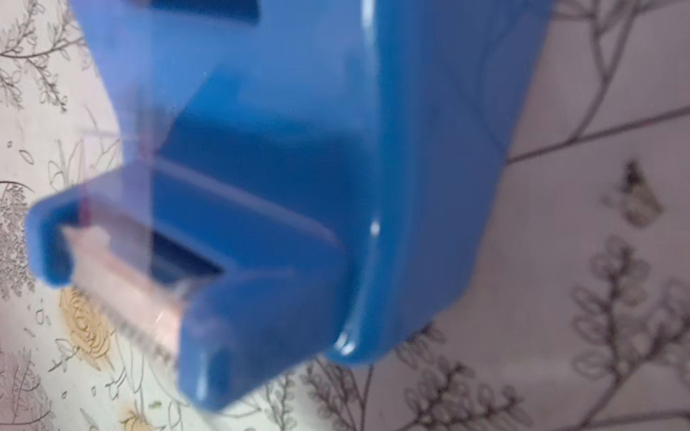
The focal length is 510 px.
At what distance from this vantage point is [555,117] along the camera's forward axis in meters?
0.070

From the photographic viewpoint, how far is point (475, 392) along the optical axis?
0.086 meters

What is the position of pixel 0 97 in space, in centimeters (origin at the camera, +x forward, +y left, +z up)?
(14.9, 11.3, 3.6)

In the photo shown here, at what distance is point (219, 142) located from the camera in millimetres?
61

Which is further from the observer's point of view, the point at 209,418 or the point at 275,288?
the point at 209,418

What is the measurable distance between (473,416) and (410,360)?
12mm

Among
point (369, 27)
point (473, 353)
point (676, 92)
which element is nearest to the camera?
point (369, 27)

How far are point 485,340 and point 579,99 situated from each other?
0.035 m

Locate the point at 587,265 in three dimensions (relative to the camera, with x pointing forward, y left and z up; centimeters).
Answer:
(7.3, -3.0, -0.6)

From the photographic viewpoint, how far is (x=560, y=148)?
2.77 inches

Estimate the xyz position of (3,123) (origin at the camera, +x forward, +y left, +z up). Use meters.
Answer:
(0.152, 0.113, 0.028)

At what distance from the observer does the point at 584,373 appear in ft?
0.252

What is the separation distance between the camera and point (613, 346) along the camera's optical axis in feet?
0.242

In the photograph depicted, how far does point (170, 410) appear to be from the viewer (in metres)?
0.136

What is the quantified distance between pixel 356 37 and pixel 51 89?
0.123 metres

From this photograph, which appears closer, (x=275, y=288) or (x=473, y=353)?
(x=275, y=288)

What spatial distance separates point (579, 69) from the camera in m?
0.067

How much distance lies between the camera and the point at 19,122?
0.146 meters

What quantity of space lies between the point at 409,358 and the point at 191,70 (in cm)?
5.8

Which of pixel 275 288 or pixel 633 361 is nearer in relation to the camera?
pixel 275 288

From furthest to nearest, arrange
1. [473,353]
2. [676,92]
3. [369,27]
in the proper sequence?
[473,353] → [676,92] → [369,27]

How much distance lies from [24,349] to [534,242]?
194 mm

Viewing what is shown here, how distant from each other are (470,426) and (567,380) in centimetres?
1.8
